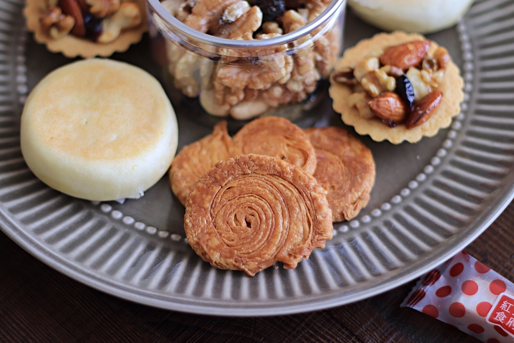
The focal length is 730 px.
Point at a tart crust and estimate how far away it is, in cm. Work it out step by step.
Location: (376, 123)
Opposite edges: (331, 79), (459, 108)
Span in the image = √((459 - 331)² + (108 - 79)²) = 131 px
Physical span ≈ 5.8 cm
Distance = focal length × physical span / span in the image = 730 × 5.8 / 131 = 32.3 cm
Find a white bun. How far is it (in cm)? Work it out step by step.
Location: (99, 130)
Opposite edges: (22, 123), (178, 136)
Span in the image = √((178 - 22)² + (136 - 123)²) = 157 px
Physical span ≈ 6.6 cm
Distance = focal length × physical span / span in the image = 730 × 6.6 / 157 = 30.7 cm
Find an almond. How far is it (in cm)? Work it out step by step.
Location: (405, 54)
Opposite edges: (380, 61), (429, 47)
Span in the image = √((429 - 380)² + (61 - 47)²) = 51 px
Physical span ≈ 2.2 cm
Distance = focal length × physical span / span in the image = 730 × 2.2 / 51 = 31.5 cm
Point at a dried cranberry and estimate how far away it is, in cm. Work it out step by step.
Location: (405, 91)
Opposite edges: (400, 75), (411, 110)
Span in the image = √((411 - 400)² + (110 - 75)²) = 37 px
Physical span ≈ 1.5 cm
Distance = focal length × physical span / span in the image = 730 × 1.5 / 37 = 29.6 cm
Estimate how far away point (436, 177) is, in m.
0.323
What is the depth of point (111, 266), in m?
0.296
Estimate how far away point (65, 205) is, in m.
0.311
